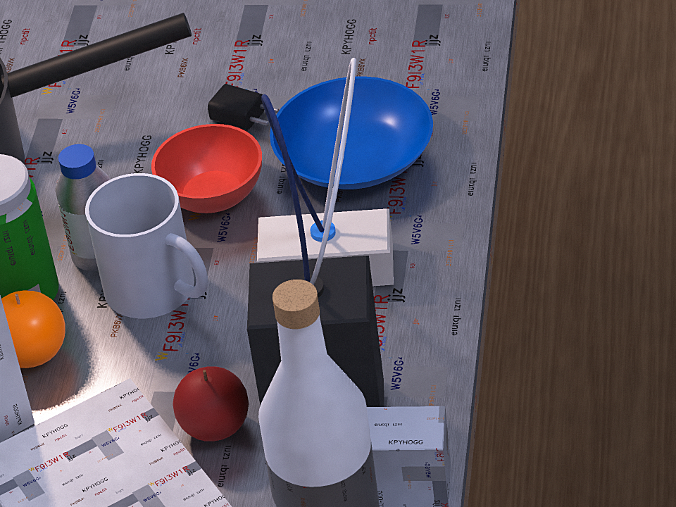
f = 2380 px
Find the distance between the mug at (x=147, y=257) and the camera.
(a) 689 centimetres (b) 105 centimetres (c) 197 centimetres (d) 368 centimetres
Answer: c
How far is the bowl at (x=372, y=135) from the box at (x=410, y=455)?
(a) 44 centimetres (b) 73 centimetres
Answer: a
The box at (x=410, y=455) further away than the spot at pixel (x=235, y=144)?
(a) Yes (b) No
Answer: b
does the spot at pixel (x=301, y=301) sit further than 400 centimetres away from the lens
(a) No (b) Yes
Answer: a
Find the distance between the spot at pixel (x=352, y=69) and the camera.
(a) 183 centimetres (b) 369 centimetres (c) 744 centimetres (d) 1502 centimetres
Answer: a
the depth at the bowl at (x=372, y=135)?
(a) 99 centimetres (b) 46 centimetres (c) 21 centimetres (d) 215 centimetres
Answer: d
